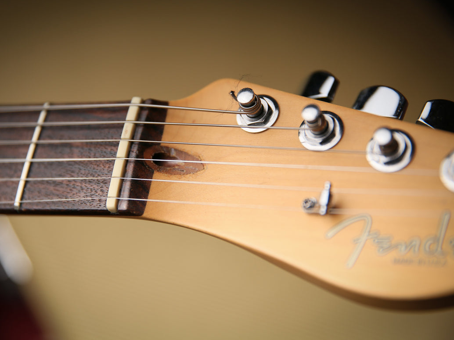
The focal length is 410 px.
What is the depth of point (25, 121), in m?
0.228
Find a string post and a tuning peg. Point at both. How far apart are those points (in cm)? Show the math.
String post: at (389, 150), depth ≈ 14.2 cm
Tuning peg: at (382, 102), depth ≈ 15.9 cm
Gap in the image plane ≈ 2.0 cm
Depth gap = 15.9 - 14.2 = 1.7 cm
Distance = √(gap in the image plane² + depth gap²) = √(2.0² + 1.7²) = 2.6 cm
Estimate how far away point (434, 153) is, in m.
0.141
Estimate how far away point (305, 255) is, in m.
0.146
